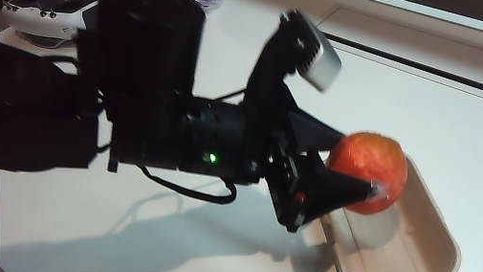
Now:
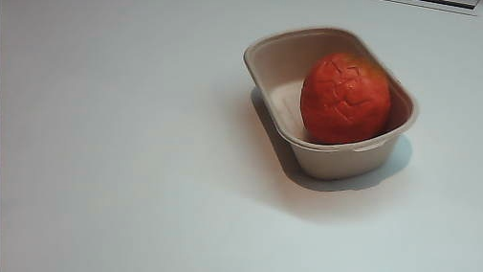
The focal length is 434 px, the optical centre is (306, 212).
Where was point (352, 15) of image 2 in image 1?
[414, 105]
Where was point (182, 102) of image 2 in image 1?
[259, 200]
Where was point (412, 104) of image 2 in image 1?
[455, 254]
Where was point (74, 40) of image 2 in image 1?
hidden
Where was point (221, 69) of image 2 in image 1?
hidden
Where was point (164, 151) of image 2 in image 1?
[244, 255]
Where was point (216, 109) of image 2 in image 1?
hidden
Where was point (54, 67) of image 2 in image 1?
hidden
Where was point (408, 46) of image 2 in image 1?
[463, 150]
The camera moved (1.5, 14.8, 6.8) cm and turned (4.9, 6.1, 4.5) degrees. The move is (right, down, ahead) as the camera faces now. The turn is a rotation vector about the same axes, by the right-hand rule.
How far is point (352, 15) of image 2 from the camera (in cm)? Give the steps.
Same point in image 1: (414, 105)
Lens distortion: small
Corrected for the turn = (414, 105) rotated by (-4.9, -6.1, -4.5) degrees = (358, 139)
Shift in y = 139 − 15 = 124 px
Pixels from centre = 139 − 212 = -73 px
Depth = (focal length × move down − pixels from centre × move ahead) / shift = (434 × 14.8 − (-73) × 6.8) / 124 = (6423.2 − (-496.4)) / 124 = 6919.6 / 124 = 55.8 cm
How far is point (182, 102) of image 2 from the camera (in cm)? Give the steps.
Same point in image 1: (259, 200)
Lens distortion: small
Corrected for the turn = (259, 200) rotated by (-4.9, -6.1, -4.5) degrees = (212, 243)
Shift in y = 243 − 102 = 141 px
Pixels from centre = 243 − 212 = 31 px
Depth = (focal length × move down − pixels from centre × move ahead) / shift = (434 × 14.8 − 31 × 6.8) / 141 = (6423.2 − 210.8) / 141 = 6212.4 / 141 = 44.1 cm
